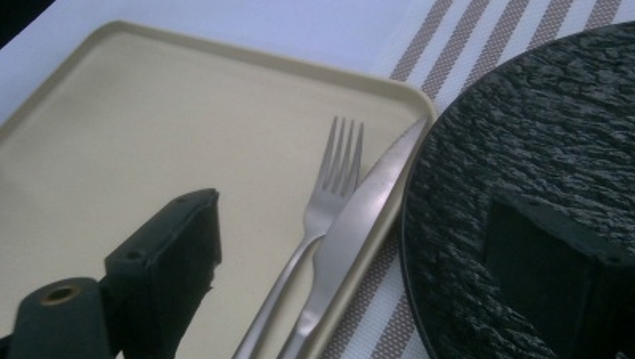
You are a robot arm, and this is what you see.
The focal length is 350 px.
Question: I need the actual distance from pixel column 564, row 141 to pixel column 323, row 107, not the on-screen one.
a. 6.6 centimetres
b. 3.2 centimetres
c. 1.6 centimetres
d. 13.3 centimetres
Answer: d. 13.3 centimetres

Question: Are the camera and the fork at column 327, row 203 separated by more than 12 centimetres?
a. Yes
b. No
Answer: a. Yes

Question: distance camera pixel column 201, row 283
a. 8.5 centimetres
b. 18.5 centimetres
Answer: a. 8.5 centimetres

